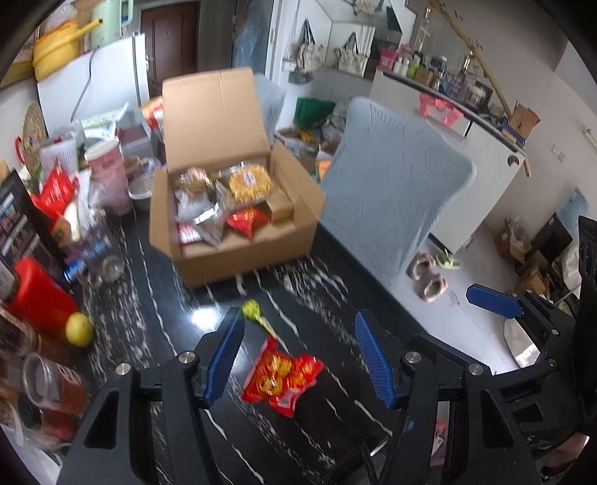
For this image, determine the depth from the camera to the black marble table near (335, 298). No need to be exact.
38 cm

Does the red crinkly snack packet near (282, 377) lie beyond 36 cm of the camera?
nope

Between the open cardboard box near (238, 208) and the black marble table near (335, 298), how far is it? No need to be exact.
24 cm

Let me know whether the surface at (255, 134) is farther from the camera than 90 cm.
nope

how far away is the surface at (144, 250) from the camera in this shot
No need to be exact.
38 cm

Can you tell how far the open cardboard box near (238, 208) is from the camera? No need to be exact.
42 cm

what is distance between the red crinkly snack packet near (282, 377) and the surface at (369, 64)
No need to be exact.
286 cm

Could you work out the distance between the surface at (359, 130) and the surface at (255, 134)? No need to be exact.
35 cm

